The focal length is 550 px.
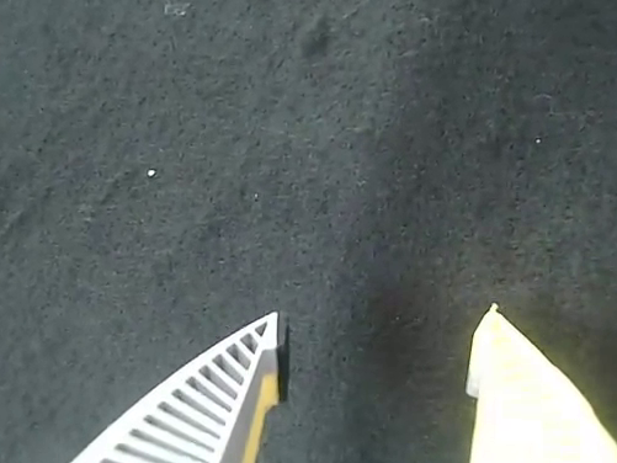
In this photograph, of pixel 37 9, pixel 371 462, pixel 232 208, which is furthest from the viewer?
pixel 37 9

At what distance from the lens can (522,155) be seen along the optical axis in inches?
5.71

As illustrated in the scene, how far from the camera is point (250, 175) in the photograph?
0.545ft

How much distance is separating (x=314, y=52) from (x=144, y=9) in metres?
0.07

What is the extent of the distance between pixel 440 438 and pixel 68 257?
12.4 centimetres

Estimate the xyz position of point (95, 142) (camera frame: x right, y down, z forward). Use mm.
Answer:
(-70, -29, 186)

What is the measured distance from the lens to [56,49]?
0.654 ft

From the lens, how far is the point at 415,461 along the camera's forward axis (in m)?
0.14

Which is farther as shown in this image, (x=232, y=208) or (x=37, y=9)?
(x=37, y=9)

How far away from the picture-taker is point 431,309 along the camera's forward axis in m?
0.14

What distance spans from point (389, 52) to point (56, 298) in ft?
0.41

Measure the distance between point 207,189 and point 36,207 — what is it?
61 mm

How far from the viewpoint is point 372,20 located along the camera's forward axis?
166 mm

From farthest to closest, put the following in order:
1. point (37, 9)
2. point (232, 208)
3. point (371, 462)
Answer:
1. point (37, 9)
2. point (232, 208)
3. point (371, 462)

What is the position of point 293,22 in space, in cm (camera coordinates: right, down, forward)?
(-0.4, -6.4, 17.4)

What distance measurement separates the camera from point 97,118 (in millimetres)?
187

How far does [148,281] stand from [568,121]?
126mm

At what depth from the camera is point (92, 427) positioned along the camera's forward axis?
0.16m

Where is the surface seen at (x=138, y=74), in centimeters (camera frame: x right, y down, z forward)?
(-5.6, -5.2, 18.7)

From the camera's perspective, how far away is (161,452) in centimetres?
9.1

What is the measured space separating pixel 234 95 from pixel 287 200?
3.9 centimetres

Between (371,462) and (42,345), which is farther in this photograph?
(42,345)

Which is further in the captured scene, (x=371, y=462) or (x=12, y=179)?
(x=12, y=179)
